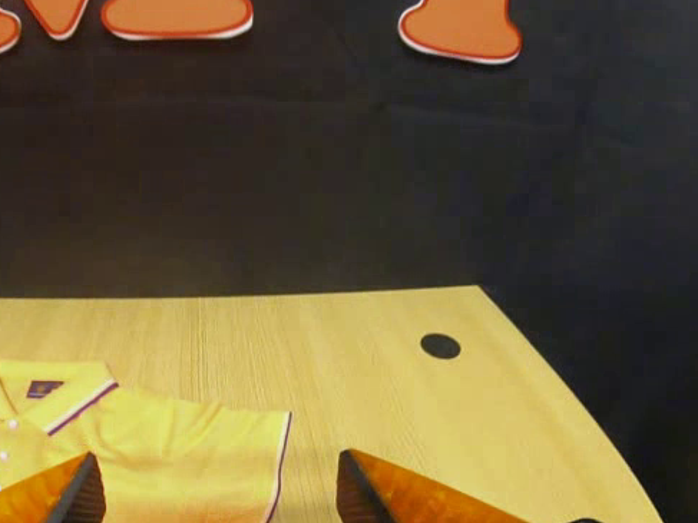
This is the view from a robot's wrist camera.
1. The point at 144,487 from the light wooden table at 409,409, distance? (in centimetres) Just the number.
26.4
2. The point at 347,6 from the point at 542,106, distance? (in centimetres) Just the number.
28.2
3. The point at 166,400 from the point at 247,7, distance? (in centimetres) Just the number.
44.2
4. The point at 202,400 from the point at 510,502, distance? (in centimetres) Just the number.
31.7
